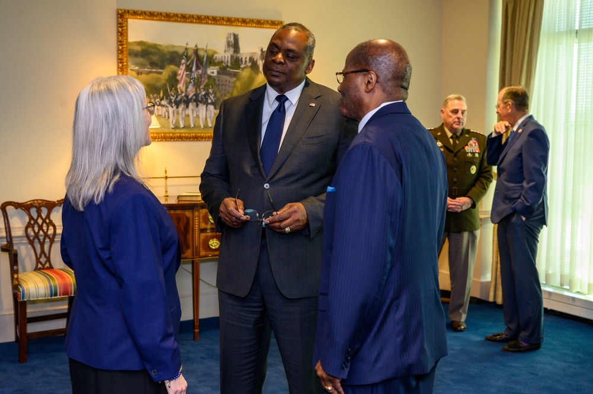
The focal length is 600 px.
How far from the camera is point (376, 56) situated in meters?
1.81

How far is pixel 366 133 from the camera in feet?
5.68

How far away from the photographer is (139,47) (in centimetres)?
505

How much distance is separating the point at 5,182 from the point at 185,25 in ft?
6.51

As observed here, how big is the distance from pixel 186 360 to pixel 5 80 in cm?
263

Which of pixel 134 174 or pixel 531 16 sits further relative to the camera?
pixel 531 16

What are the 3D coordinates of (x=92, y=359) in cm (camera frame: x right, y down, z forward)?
(-60, 48, 176)

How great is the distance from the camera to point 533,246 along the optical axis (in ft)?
15.1

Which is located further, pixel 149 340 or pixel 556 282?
pixel 556 282

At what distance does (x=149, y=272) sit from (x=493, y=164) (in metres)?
3.89

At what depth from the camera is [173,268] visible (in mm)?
1912

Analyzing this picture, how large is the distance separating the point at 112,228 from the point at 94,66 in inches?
142

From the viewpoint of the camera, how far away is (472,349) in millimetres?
4645

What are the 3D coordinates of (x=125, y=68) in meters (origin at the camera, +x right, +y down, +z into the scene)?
(-1.44, -1.08, 5.01)

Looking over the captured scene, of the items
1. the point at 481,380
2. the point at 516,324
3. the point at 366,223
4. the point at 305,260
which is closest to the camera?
the point at 366,223

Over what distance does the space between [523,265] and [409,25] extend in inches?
117

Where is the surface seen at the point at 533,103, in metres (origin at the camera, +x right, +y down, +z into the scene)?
(2.26, -0.89, 5.69)

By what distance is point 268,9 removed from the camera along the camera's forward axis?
554cm

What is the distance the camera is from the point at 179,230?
4863 mm

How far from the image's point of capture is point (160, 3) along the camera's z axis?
510 cm

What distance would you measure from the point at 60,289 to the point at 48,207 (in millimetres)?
785

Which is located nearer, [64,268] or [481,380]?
[481,380]

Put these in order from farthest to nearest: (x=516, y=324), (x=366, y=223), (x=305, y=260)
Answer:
(x=516, y=324) > (x=305, y=260) > (x=366, y=223)
